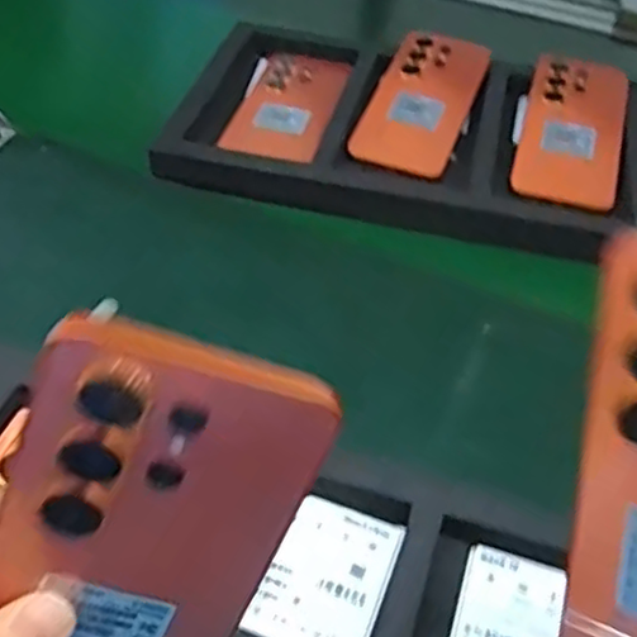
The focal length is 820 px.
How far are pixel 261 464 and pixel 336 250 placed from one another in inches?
12.36

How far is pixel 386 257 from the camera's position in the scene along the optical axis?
519mm

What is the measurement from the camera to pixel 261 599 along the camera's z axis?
15.29 inches

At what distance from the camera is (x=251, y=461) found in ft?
0.724

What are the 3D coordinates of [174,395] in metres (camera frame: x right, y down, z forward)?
(-0.036, 0.019, 0.210)

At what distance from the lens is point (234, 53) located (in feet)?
2.320

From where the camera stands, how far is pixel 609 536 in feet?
0.877

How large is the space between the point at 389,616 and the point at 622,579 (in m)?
0.134

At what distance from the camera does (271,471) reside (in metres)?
0.223

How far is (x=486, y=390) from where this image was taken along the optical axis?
476 mm

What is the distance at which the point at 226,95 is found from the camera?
674mm

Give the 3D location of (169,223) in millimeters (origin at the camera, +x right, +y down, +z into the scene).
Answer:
(-101, -65, 558)

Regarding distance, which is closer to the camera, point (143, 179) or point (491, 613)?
point (491, 613)

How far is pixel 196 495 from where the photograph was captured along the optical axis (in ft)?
0.736

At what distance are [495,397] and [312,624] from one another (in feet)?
0.551

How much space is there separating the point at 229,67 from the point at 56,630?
546 mm

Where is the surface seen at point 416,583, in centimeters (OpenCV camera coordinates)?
(4.5, 12.0, 37.8)

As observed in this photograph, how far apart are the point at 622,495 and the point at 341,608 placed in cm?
17.2

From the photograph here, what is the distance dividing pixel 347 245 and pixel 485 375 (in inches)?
4.74
